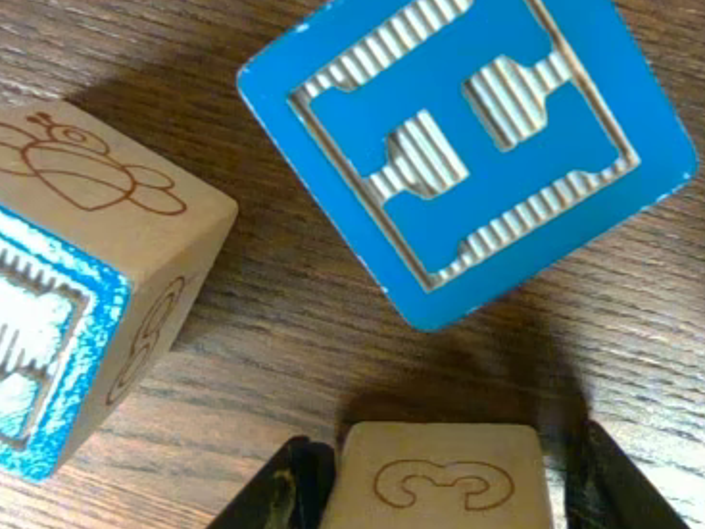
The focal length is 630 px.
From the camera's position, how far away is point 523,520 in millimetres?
77

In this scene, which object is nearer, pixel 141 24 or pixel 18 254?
pixel 18 254

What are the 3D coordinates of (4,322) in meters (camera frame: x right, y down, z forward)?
(-0.036, 0.006, 0.069)

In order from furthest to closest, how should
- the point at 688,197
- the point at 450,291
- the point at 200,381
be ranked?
the point at 200,381 > the point at 688,197 > the point at 450,291

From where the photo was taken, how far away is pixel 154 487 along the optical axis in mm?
114

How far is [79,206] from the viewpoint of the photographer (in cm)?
7.1

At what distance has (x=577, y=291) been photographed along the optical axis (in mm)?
88

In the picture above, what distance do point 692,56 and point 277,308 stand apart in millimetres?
68

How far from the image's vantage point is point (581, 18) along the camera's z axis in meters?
0.048

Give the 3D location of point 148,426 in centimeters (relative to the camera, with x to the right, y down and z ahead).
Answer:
(-3.4, 2.7, 11.0)

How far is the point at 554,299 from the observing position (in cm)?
8.9

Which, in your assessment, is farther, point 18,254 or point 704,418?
point 704,418

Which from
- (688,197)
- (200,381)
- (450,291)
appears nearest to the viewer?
(450,291)

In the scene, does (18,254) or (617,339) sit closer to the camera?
(18,254)

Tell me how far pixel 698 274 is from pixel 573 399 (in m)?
0.027

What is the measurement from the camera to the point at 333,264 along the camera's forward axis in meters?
0.094

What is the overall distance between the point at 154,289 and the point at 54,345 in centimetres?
1.1

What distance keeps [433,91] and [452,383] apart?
2.20 inches

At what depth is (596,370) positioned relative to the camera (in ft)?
0.300

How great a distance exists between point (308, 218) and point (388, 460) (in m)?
0.037

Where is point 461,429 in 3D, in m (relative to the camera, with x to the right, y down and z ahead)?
(0.017, 0.025, 0.095)

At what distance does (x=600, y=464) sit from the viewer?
0.261 ft
